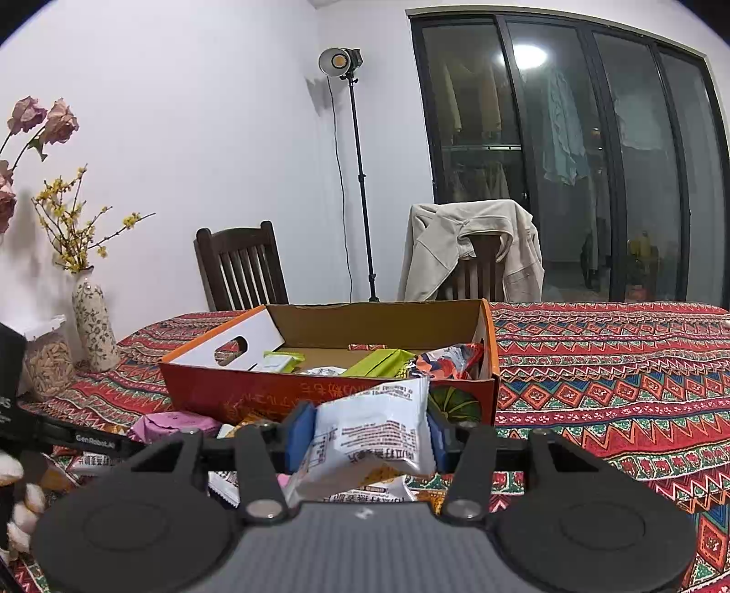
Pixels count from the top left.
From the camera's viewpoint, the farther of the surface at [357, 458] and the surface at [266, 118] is the surface at [266, 118].
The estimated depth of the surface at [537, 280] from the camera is forty-five inches.
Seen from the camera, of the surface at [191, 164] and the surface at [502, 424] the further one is the surface at [191, 164].
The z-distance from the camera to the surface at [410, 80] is sixty-three inches.
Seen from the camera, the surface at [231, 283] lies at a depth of forty inches.
